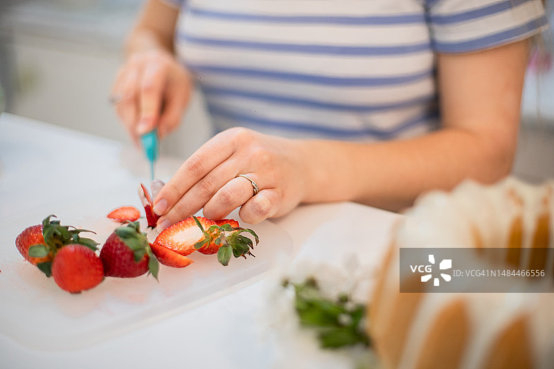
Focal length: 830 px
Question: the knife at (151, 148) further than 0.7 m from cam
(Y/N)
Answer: Y

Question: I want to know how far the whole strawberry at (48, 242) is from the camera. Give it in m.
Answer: 0.668

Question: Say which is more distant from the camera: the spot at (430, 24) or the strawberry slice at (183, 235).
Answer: spot at (430, 24)

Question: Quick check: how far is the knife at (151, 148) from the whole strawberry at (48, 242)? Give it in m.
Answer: 0.286

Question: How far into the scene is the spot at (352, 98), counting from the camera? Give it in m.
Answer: 0.958

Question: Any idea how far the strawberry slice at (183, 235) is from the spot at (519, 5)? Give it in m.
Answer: 0.438

